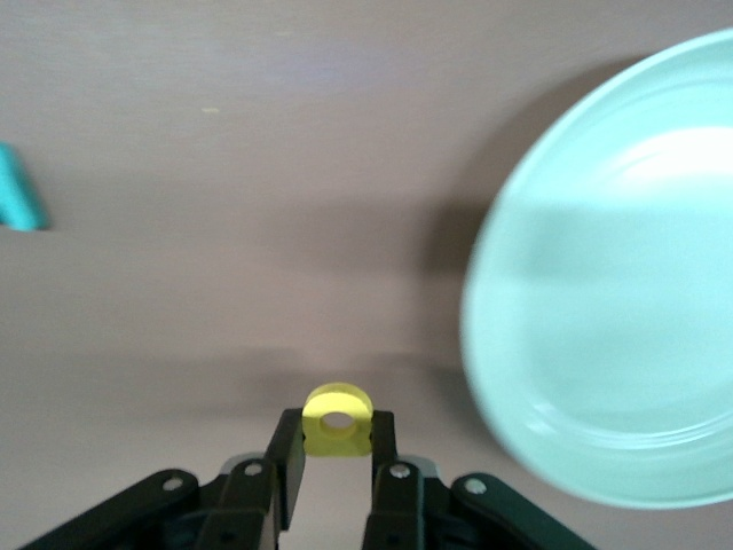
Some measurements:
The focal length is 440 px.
How far away does the green plate at (607,287) sit from the point where this was shot?
[A] 38.6 cm
[B] 77.1 cm
[C] 9.6 cm
[D] 19.3 cm
[D] 19.3 cm
At what distance from the camera does the spot at (604,513) appear?
[A] 102.7 cm
[B] 49.4 cm
[C] 23.7 cm
[C] 23.7 cm
Looking from the camera, how much further away is the spot at (86,482) than the spot at (236,30)?
[A] 9.0 cm
[B] 15.0 cm
[C] 5.4 cm
[C] 5.4 cm
please estimate depth for the spot at (640,353)
[A] 7.9 cm
[B] 20.3 cm
[C] 12.7 cm
[D] 32.7 cm
[B] 20.3 cm
Of the spot at (111,477) and the spot at (482,339), which is a longer way from the camera?
[A] the spot at (111,477)
[B] the spot at (482,339)
[A] the spot at (111,477)
Let me know whether the spot at (536,358) is farther from the camera than 40 cm.
[A] Yes
[B] No
[B] No
